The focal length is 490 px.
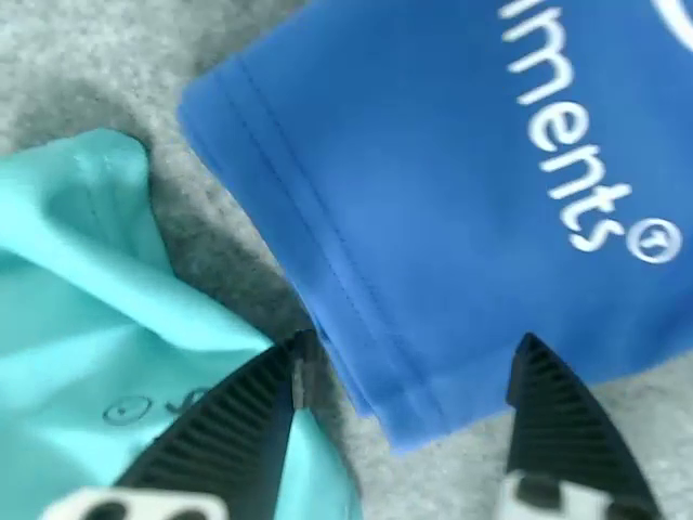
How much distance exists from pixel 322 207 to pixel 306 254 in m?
0.014

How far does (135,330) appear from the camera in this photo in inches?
5.02

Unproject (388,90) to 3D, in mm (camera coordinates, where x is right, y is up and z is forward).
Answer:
(10, 41, 117)

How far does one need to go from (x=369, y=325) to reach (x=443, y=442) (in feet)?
0.251

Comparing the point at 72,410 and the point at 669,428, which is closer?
the point at 72,410

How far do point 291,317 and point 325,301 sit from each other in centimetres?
2.6

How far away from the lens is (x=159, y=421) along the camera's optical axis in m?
0.121

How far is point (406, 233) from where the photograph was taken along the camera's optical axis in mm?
132

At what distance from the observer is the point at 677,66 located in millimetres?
118

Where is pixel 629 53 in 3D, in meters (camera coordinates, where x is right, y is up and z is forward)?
(0.068, 0.050, 0.118)

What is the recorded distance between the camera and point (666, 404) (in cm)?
18.4

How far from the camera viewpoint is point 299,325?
0.526ft

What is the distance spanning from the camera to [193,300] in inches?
4.90

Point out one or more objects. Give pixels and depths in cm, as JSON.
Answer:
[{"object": "teal shirt", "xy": [99, 326], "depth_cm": 12.3}, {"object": "blue shirt", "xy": [455, 195], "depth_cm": 12.9}]

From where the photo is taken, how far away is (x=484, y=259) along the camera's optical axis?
0.136 meters

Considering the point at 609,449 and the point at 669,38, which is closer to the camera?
the point at 609,449

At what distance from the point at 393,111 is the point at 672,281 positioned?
9.4cm

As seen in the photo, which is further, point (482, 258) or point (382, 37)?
point (482, 258)
